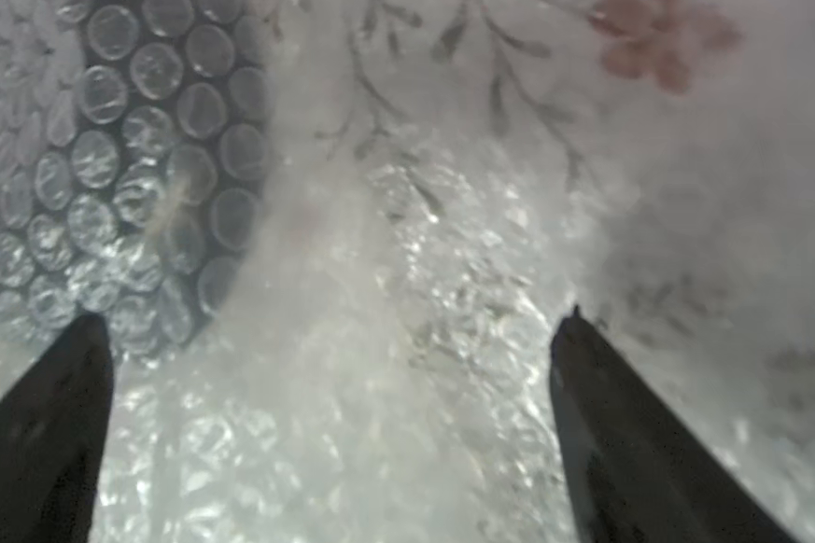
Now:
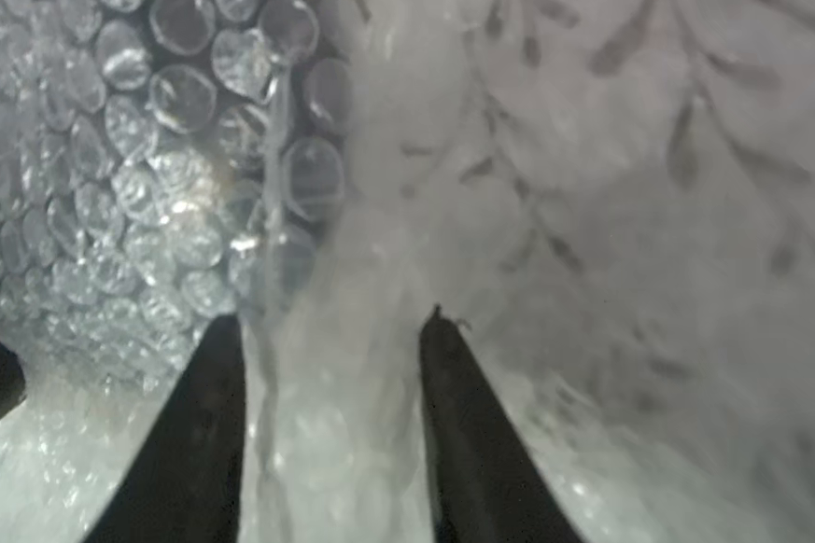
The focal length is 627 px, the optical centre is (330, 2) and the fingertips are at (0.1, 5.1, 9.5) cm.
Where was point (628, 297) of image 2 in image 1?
[475, 227]
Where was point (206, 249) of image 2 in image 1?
[163, 227]
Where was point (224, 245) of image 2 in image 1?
[175, 222]
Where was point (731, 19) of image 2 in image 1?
[516, 9]
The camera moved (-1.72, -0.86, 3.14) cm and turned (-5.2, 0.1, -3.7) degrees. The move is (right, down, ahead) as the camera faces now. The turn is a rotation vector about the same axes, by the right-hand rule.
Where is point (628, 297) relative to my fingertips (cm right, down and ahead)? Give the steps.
Same point in image 1: (475, 227)
Lens distortion: small
Without the rotation = (475, 227) rotated by (5.2, -0.1, 3.7) degrees = (457, 173)
Disparity in x = 457 − 628 = -171 px
Pixels from centre = 457 − 330 = 127 px
Depth = (focal length × move right − pixels from centre × move ahead) / disparity = (627 × (-1.72) − 127 × 3.14) / (-171) = (-1078.44 − 398.78) / (-171) = -1477.22 / (-171) = 8.6 cm
Right of the camera ≈ 4.1 cm
Down from the camera ≈ 3.8 cm
From the fingertips = (right, down, depth) − fingertips = (4.1, 3.8, 8.6) − (0.1, 5.1, 9.5) = (4.0, -1.3, -0.9) cm
Would the fingertips close on that exact spot? maybe
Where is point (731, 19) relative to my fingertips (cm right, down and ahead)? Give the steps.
Same point in image 1: (516, 9)
Lens distortion: small
Without the rotation = (516, 9) rotated by (5.2, -0.1, 3.7) degrees = (516, -36)
Disparity in x = 516 − 731 = -215 px
Pixels from centre = 516 − 330 = 186 px
Depth = (focal length × move right − pixels from centre × move ahead) / disparity = (627 × (-1.72) − 186 × 3.14) / (-215) = (-1078.44 − 584.04) / (-215) = -1662.48 / (-215) = 7.7 cm
Right of the camera = (x − centre x) × depth / focal length = (731 − 330) × 7.7 / 627 = 4.9 cm
Down from the camera = (y − centre y) × depth / focal length = (19 − 2) × 7.7 / 627 = 0.2 cm
From the fingertips = (right, down, depth) − fingertips = (4.9, 0.2, 7.7) − (0.1, 5.1, 9.5) = (4.8, -4.9, -1.8) cm
Would the fingertips close on that exact spot? no
